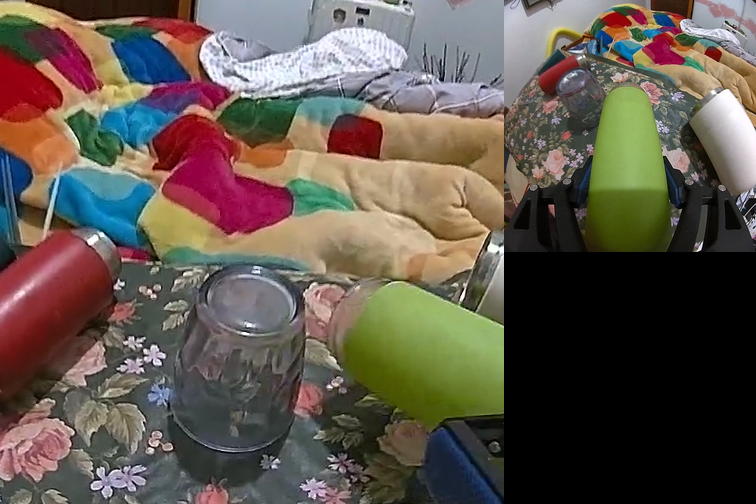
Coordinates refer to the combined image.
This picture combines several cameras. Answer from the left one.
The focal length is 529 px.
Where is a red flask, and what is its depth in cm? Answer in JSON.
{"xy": [25, 326], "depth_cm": 28.7}
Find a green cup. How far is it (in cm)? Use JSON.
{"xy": [450, 357], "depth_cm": 23.1}
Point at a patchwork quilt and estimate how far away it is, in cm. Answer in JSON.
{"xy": [204, 152], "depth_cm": 65.8}
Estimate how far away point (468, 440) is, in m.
0.098
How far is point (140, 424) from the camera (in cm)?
29.4
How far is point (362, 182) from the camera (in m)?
0.698
